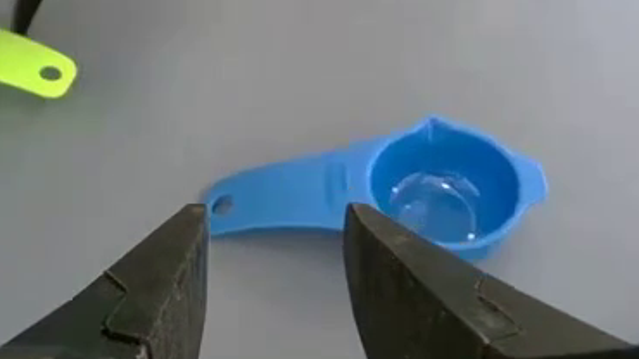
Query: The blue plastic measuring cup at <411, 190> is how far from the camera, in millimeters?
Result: 259
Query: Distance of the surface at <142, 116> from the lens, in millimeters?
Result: 287
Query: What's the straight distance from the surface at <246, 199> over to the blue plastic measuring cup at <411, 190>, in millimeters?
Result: 74
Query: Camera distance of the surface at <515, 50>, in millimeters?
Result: 331
